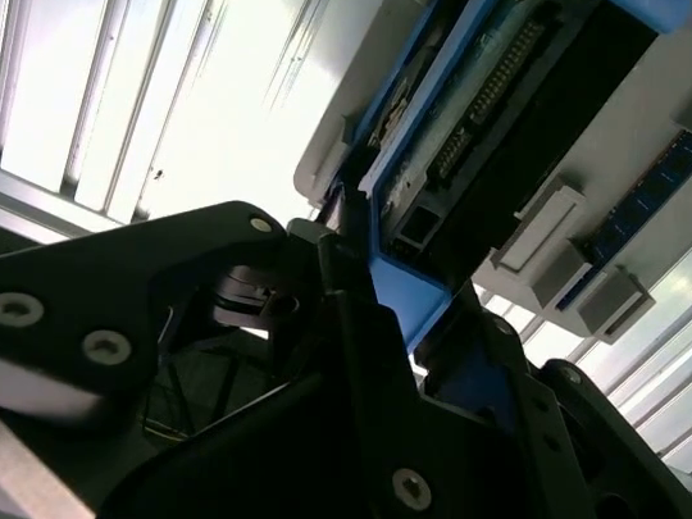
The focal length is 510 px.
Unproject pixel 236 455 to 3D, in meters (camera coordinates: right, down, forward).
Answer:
(-0.014, 0.026, 0.066)

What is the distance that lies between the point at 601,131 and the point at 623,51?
0.176 meters

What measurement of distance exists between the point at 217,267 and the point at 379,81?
174 millimetres

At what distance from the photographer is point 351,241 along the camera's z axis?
0.120 meters

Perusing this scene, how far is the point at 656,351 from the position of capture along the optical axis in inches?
12.64

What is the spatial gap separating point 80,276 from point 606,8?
0.095 meters

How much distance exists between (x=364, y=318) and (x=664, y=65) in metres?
0.222

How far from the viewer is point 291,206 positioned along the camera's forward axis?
0.923 ft

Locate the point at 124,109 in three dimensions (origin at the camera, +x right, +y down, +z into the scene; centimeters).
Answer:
(-11.1, -7.5, 25.9)

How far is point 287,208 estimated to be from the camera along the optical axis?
28.2 centimetres

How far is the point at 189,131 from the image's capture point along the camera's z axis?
0.263m

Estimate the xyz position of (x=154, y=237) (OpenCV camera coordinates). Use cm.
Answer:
(-3.4, -0.4, 9.0)

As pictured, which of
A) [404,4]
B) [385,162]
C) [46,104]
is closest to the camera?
[385,162]

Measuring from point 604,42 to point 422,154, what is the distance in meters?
0.043

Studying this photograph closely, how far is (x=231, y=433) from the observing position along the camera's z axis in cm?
6.9

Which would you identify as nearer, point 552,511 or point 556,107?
point 552,511

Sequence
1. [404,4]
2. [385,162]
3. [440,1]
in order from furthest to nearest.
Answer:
1. [404,4]
2. [440,1]
3. [385,162]

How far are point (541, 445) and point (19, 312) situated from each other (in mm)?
79

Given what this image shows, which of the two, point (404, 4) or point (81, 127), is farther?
point (81, 127)

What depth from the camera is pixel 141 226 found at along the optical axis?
0.092 meters

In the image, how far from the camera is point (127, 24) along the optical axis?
0.239m

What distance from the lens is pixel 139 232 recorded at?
89 millimetres

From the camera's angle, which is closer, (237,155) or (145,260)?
(145,260)
